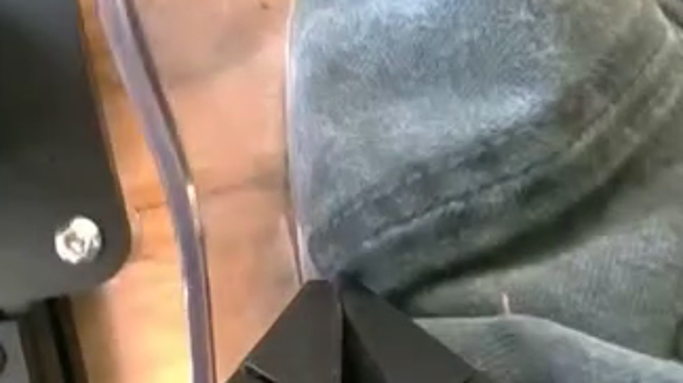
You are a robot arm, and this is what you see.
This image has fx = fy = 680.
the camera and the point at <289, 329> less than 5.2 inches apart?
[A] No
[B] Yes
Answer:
[B]
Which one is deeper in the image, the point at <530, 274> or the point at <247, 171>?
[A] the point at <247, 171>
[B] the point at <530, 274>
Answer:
[A]
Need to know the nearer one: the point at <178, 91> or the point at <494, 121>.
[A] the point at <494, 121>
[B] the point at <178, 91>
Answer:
[A]
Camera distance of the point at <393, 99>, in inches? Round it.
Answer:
4 inches
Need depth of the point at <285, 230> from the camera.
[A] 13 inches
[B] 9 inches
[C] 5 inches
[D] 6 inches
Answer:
[D]
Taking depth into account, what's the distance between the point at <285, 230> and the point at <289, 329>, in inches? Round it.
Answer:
3 inches
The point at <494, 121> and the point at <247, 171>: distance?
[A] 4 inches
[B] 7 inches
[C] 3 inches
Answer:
[C]
